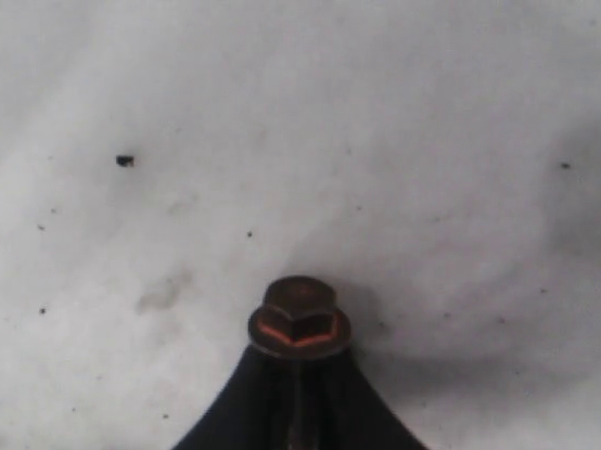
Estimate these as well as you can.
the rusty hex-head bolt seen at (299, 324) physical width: 2.0 cm
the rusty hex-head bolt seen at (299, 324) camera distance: 10.3 cm
